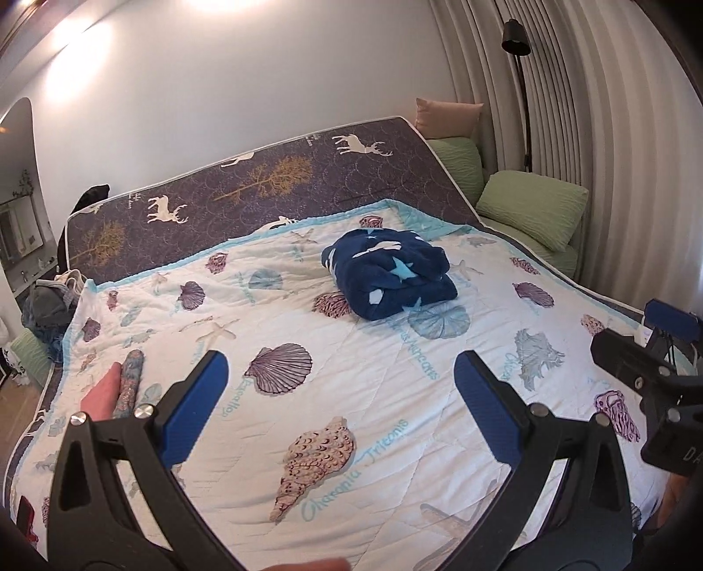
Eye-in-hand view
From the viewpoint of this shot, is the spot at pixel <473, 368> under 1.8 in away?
no
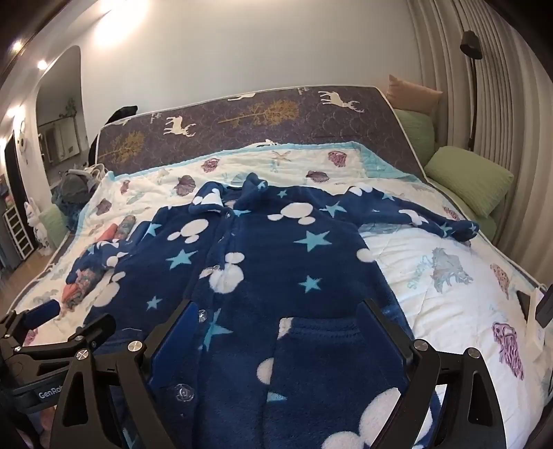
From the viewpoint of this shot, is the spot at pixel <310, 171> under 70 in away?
yes
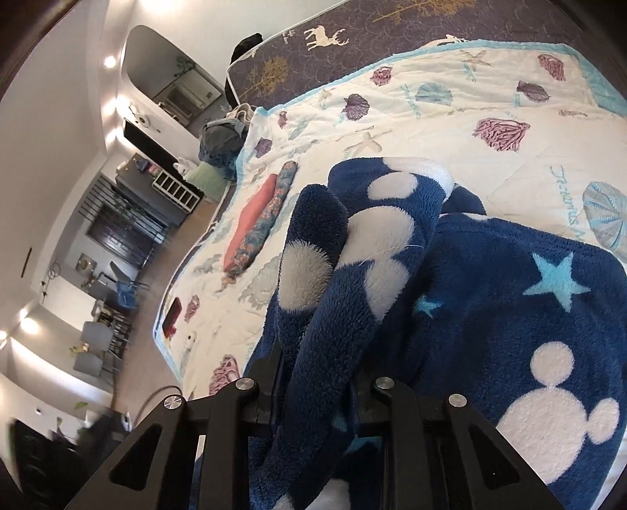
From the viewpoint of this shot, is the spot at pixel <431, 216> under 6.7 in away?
yes
